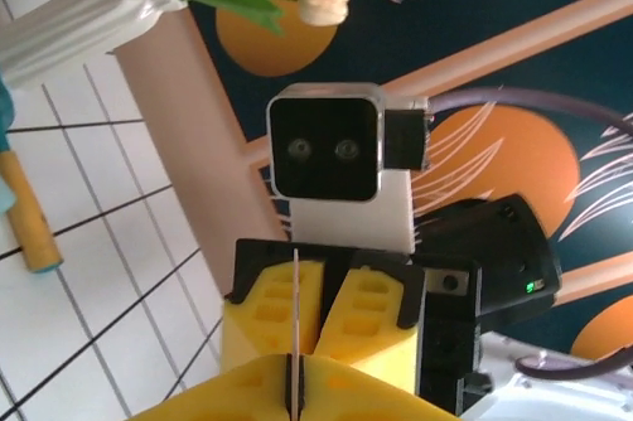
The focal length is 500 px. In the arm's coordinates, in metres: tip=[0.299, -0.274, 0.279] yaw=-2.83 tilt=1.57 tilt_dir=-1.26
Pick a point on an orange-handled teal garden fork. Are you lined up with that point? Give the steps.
Orange-handled teal garden fork: at (14, 198)
Where the gripper would land if lowered vertically: left of the picture
Error right in the picture ≈ -0.004 m
Error up in the picture ≈ 0.274 m
Picture right, in the arm's axes = (cos(yaw), sin(yaw)) = (cos(-2.83), sin(-2.83)) = (-0.952, -0.307)
Picture up, in the arm's axes = (-sin(yaw), cos(yaw)) = (0.307, -0.952)
Move = error right × picture right + error up × picture up = -0.004 × (-0.952, -0.307) + 0.274 × (0.307, -0.952) = (0.088, -0.260) m
New position = tip + move = (0.299, -0.274) + (0.088, -0.260) = (0.387, -0.534) m
Length of the move = √(0.088² + (-0.260)²) = 0.274 m
Lined up (within 0.02 m)? 0.274 ≥ 0.02, so no
